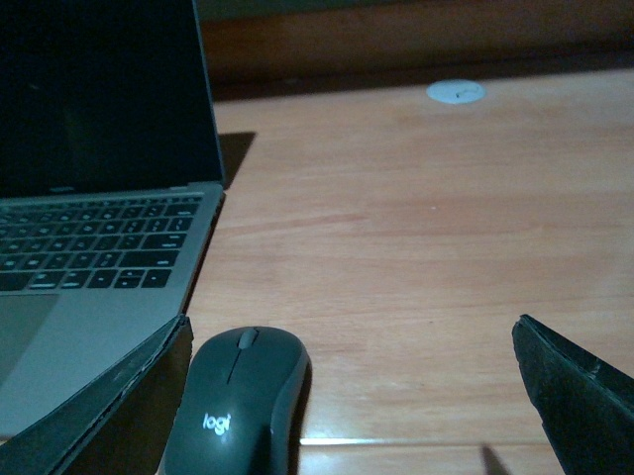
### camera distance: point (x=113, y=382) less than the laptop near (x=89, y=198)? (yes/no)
yes

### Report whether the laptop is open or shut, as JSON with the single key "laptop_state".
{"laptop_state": "open"}

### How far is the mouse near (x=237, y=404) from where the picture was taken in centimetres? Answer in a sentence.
In camera coordinates, the mouse near (x=237, y=404) has a depth of 16.5 cm.

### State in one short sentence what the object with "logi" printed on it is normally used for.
It is used to move the pointer and click on things on a computer.

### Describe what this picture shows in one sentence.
A laptop and a dark Logi computer mouse sit on a light wooden surface, with a small pale round disc farther back and dark gripper fingers at the bottom edges.

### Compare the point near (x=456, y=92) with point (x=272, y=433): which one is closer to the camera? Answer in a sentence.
Comparing the point near (x=456, y=92) with point (x=272, y=433), the nearer to the camera is point (x=272, y=433).

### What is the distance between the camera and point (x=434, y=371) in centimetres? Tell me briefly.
The camera is separated from point (x=434, y=371) by 21.1 cm.

